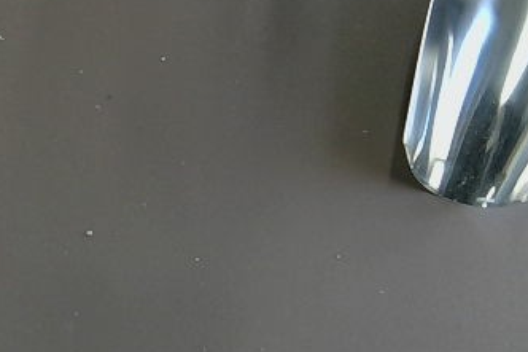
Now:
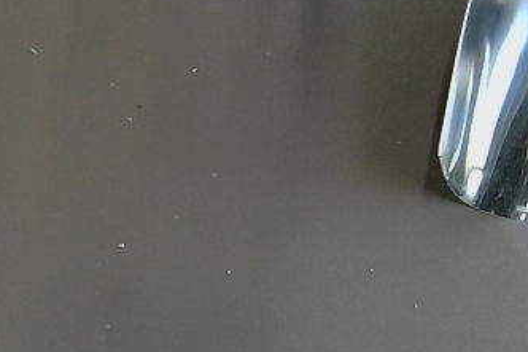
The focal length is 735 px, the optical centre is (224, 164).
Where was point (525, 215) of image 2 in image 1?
[486, 204]
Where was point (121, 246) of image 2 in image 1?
[89, 233]
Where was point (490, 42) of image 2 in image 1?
[453, 34]
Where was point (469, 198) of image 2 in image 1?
[433, 186]
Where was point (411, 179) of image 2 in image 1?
[377, 167]
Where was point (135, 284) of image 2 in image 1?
[103, 272]
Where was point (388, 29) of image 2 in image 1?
[355, 20]
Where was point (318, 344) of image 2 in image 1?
[285, 331]
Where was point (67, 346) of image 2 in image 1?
[34, 334]
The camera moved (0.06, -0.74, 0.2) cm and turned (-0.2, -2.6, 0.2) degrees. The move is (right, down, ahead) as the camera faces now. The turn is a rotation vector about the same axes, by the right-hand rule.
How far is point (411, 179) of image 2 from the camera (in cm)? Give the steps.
Match in image 1: (377, 167)
Lens distortion: small
Without the rotation = (377, 167) rotated by (0.2, 2.6, -0.2) degrees = (412, 164)
Disparity in y = 164 - 179 = -15 px
Pixels from centre = 164 - 164 = 0 px
Depth = (focal length × move down - pixels from centre × move ahead) / disparity = (735 × (-0.74) - 0 × 0.2) / (-15) = (-543.9 - 0) / (-15) = -543.9 / (-15) = 36.3 cm
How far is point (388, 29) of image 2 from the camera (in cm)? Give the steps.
Match in image 1: (355, 20)
Lens distortion: small
Without the rotation = (355, 20) rotated by (0.2, 2.6, -0.2) degrees = (389, 15)
Disparity in y = 15 - 29 = -14 px
Pixels from centre = 15 - 164 = -149 px
Depth = (focal length × move down - pixels from centre × move ahead) / disparity = (735 × (-0.74) - (-149) × 0.2) / (-14) = (-543.9 - (-29.8)) / (-14) = -514.1 / (-14) = 36.7 cm
